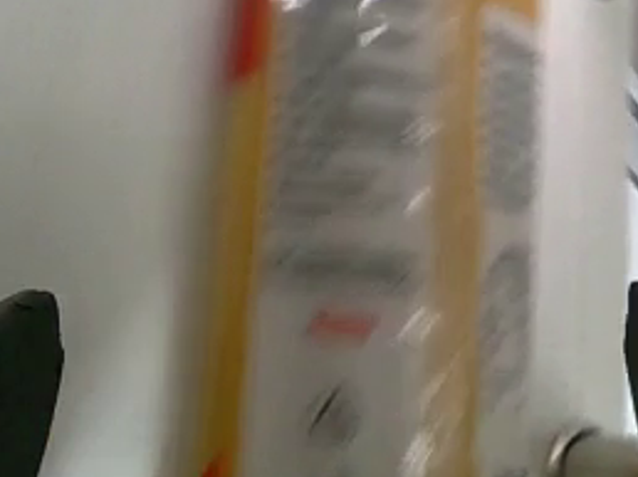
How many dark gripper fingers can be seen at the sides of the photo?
Two

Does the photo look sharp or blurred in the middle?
Blurred

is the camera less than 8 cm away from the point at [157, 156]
no

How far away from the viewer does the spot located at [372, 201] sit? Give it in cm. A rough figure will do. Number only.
20

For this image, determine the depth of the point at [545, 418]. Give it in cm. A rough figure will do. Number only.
25

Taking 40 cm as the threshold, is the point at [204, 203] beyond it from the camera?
no

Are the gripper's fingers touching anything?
No, the dark fingers at the left and right edges don't appear to be touching anything.

